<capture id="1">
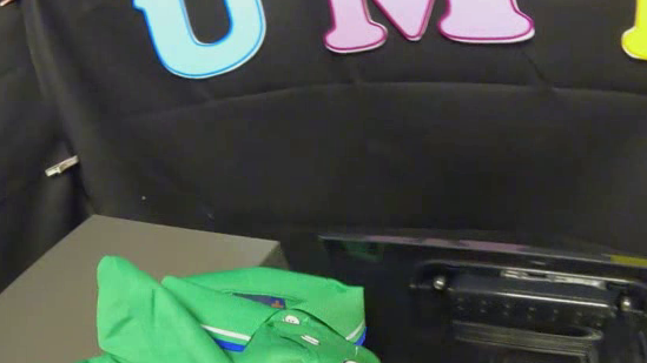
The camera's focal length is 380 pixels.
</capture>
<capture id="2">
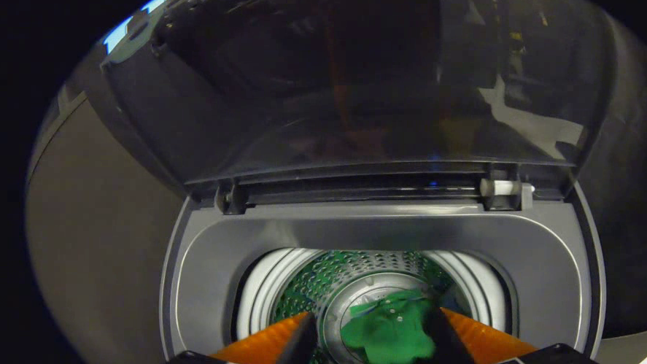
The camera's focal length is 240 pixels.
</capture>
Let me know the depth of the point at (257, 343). 94 mm
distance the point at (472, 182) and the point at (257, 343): 210 mm
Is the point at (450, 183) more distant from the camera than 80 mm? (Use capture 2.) yes
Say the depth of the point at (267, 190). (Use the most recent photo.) 240 mm
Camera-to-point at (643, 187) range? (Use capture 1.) 554 mm
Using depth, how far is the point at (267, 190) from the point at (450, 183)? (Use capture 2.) 177 mm
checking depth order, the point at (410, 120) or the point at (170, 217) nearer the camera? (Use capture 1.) the point at (410, 120)
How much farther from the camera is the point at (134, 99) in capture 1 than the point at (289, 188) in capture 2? 651 mm
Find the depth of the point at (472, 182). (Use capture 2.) 172 mm
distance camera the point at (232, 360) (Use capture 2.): 73 mm
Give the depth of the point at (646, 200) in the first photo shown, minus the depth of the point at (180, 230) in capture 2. 313 mm
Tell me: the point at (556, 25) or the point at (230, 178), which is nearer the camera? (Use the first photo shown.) the point at (556, 25)
